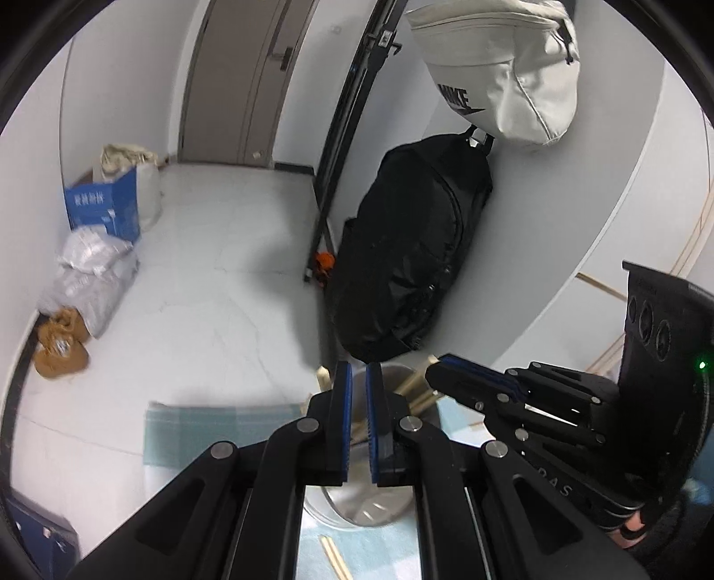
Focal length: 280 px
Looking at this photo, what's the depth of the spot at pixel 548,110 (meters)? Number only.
0.206
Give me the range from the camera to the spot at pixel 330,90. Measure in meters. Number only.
1.665
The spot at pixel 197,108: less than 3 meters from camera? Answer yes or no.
yes
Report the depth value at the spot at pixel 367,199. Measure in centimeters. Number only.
50.2
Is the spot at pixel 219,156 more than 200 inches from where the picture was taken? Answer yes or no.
no
